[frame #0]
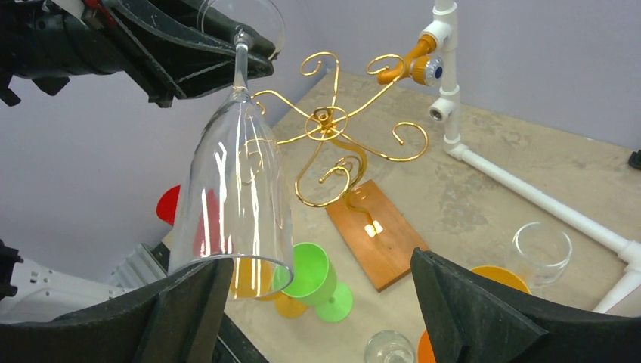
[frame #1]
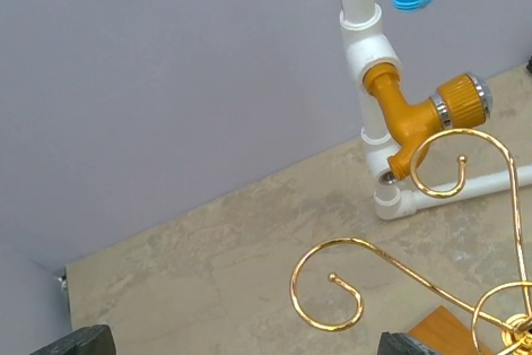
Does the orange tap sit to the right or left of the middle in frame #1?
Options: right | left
right
